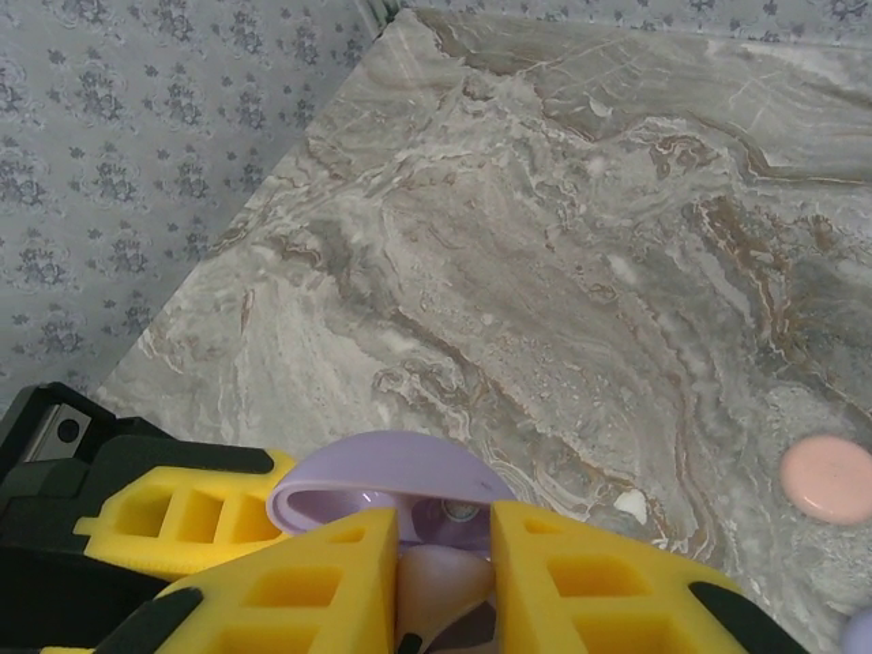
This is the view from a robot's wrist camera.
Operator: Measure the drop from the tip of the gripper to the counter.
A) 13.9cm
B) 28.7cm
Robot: B) 28.7cm
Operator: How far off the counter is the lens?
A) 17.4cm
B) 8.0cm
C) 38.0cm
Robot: C) 38.0cm
